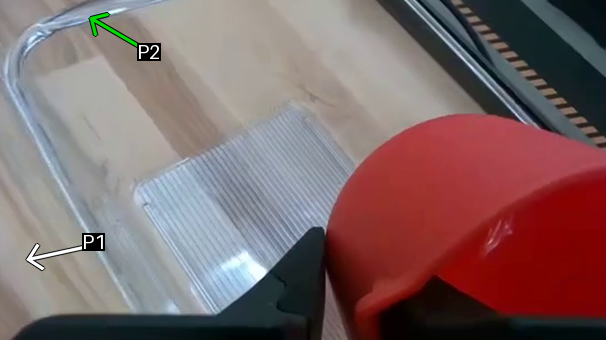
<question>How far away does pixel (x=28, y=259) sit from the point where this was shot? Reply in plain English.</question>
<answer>Looking through the camera, pixel (x=28, y=259) is about 163 mm away.</answer>
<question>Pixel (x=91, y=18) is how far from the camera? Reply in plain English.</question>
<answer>The depth of pixel (x=91, y=18) is 234 mm.</answer>
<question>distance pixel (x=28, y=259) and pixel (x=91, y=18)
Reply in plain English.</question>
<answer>The vector from pixel (x=28, y=259) to pixel (x=91, y=18) has a length of 155 mm.</answer>
